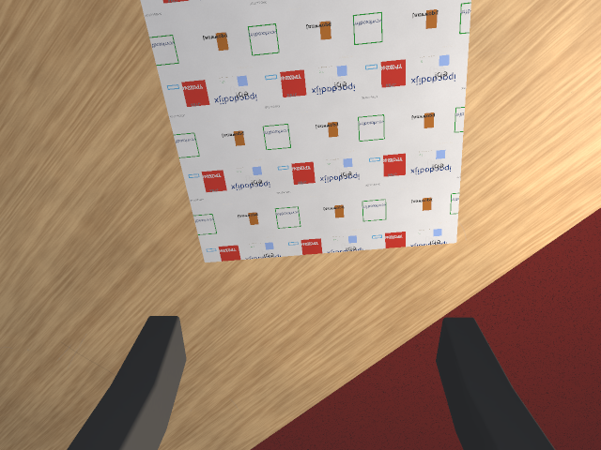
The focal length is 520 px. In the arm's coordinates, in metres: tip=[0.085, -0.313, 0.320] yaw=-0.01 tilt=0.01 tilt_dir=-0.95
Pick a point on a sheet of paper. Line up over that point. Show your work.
Sheet of paper: at (315, 120)
Where the gripper would land: (309, 51)
Error right in the picture ≈ 0.004 m
Error up in the picture ≈ -0.049 m
Picture right, in the arm's axes = (cos(yaw), sin(yaw)) = (cos(-0.01), sin(-0.01)) = (1.000, -0.010)
Picture up, in the arm's axes = (-sin(yaw), cos(yaw)) = (0.010, 1.000)
Move = error right × picture right + error up × picture up = 0.004 × (1.000, -0.010) + (-0.049) × (0.010, 1.000) = (0.004, -0.049) m
Target = tip + move = (0.085, -0.313) + (0.004, -0.049) = (0.089, -0.362) m
Distance to move = √(0.004² + (-0.049)²) = 0.049 m
Lined up before moving (within 0.02 m)? 0.049 ≥ 0.02, so no
